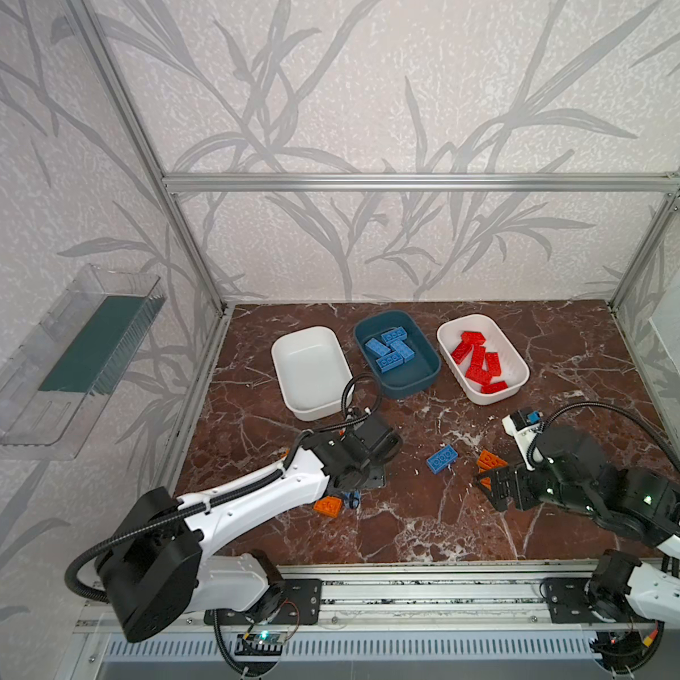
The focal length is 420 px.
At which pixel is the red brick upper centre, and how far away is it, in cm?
(468, 339), 109.6 cm
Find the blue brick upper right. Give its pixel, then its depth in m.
(374, 344), 1.106 m
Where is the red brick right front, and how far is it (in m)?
(461, 351), 1.095 m
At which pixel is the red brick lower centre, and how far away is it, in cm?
(476, 372), 105.5 cm
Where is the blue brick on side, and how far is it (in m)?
(398, 333), 1.128 m
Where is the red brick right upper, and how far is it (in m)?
(494, 366), 1.070 m
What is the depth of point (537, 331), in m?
1.172
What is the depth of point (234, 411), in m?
1.007
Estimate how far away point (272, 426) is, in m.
0.984
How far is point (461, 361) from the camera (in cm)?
108.6
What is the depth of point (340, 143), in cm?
91.0
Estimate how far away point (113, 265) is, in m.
0.831
